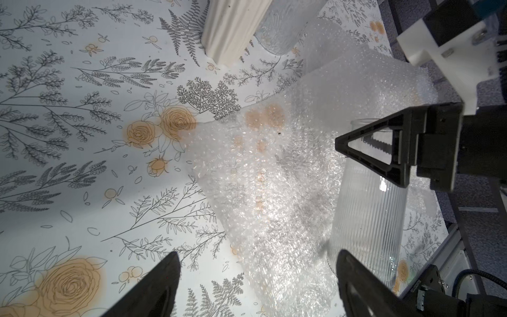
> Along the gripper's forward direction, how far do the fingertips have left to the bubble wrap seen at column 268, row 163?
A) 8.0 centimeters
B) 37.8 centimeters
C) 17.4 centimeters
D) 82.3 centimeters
C) 17.4 centimeters
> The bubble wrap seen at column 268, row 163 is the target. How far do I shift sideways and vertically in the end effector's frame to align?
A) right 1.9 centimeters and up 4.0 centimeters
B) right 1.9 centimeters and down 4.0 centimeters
B) right 1.9 centimeters and down 4.0 centimeters
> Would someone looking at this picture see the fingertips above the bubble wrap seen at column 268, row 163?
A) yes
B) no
B) no
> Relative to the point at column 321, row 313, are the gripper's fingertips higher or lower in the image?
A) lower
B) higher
B) higher
